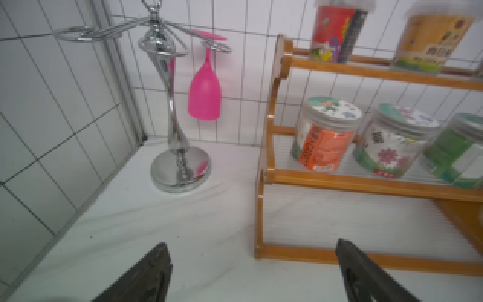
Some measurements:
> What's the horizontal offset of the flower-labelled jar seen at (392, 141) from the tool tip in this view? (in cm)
right: 19.6 centimetres
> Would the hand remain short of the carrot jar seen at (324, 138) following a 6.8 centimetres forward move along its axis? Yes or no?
yes
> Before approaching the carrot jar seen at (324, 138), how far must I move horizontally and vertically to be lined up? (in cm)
right: 10.0 centimetres; up: 0.0 centimetres
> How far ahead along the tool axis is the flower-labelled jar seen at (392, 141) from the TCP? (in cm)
15.2 centimetres
